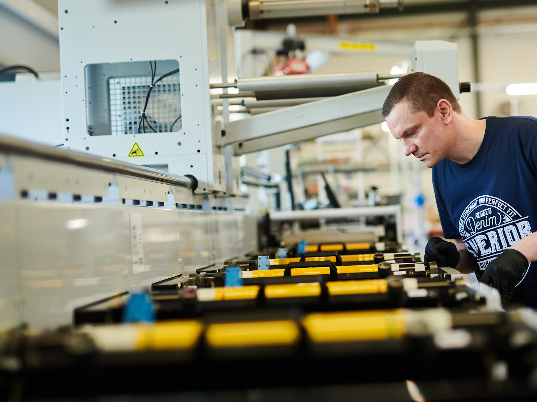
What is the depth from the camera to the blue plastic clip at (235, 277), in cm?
103.1
